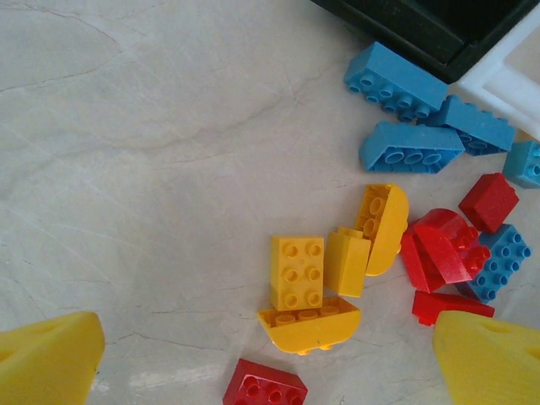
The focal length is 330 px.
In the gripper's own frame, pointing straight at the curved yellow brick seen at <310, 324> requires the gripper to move down.
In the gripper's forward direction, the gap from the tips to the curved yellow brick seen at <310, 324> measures 8.6 cm.
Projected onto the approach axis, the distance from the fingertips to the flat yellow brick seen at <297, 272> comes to 10.5 cm.
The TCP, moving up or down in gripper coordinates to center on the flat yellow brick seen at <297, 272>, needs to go 6.1 cm down.
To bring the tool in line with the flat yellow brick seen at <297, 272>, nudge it right.
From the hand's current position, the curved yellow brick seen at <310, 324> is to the right.
